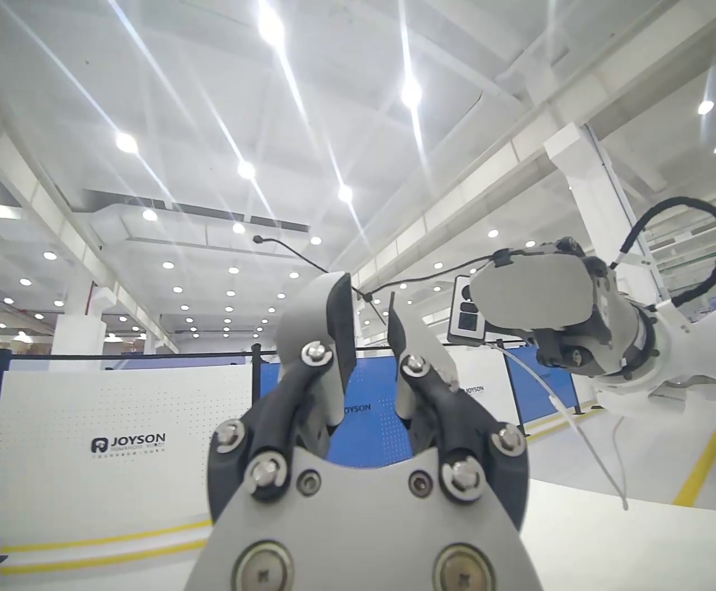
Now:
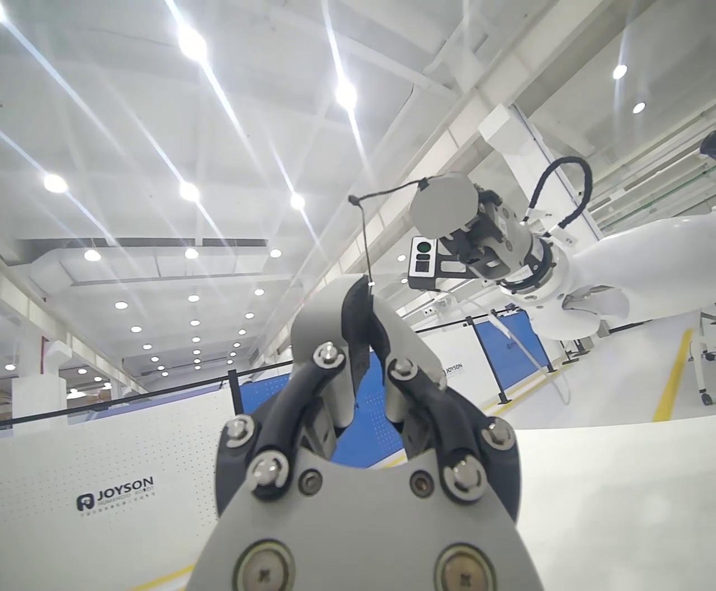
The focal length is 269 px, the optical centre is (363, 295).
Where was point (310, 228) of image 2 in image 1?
[356, 220]
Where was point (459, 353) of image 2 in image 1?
[482, 375]
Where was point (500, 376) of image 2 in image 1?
[522, 407]
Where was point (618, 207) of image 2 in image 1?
[682, 251]
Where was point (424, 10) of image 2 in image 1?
[506, 17]
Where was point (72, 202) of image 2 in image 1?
[141, 163]
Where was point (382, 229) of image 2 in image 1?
[424, 233]
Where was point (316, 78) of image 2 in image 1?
[385, 73]
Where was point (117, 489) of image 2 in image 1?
[131, 439]
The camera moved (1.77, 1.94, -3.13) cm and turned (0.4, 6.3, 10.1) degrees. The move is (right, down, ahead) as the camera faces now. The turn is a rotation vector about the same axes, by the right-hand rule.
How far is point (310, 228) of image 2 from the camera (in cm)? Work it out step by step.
Match in image 1: (356, 220)
Lens distortion: small
Without the rotation = (356, 220) rotated by (-0.4, -6.3, -10.1) degrees = (313, 226)
Disparity in x = 313 - 310 = 3 px, too small to triangulate
Depth ≈ 577.6 cm
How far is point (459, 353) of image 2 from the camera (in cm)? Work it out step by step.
Match in image 1: (482, 375)
Lens distortion: small
Without the rotation = (482, 375) rotated by (-0.4, -6.3, -10.1) degrees = (460, 355)
Disparity in y = 355 - 353 = 2 px, too small to triangulate
Depth ≈ 300.1 cm
